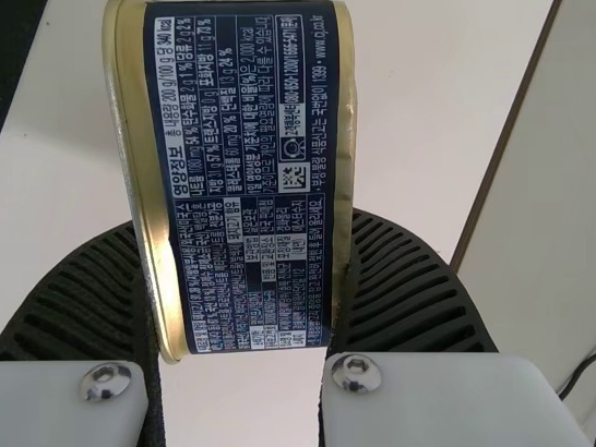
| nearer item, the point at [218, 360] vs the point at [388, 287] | The point at [388, 287] |
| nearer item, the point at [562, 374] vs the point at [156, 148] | The point at [156, 148] |
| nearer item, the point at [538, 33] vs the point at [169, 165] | The point at [169, 165] |
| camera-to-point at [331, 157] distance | 8.7cm |
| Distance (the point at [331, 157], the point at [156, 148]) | 3.5cm |
